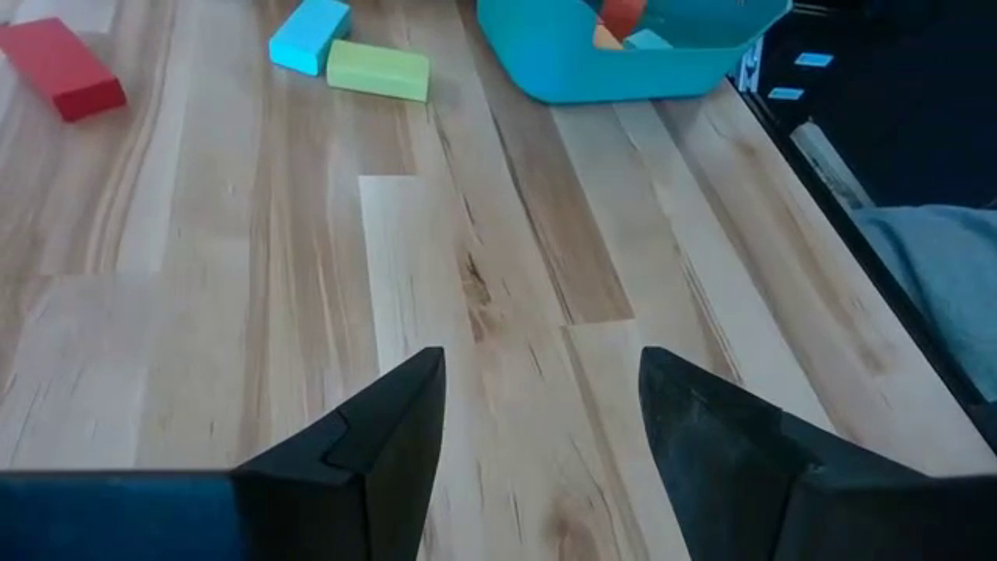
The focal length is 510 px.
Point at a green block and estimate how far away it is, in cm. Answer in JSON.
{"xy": [368, 69], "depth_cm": 30.5}
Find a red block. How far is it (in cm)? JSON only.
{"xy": [50, 55], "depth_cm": 25.5}
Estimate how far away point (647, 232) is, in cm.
30.4
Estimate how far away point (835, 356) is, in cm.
28.4
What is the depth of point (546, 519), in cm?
20.1
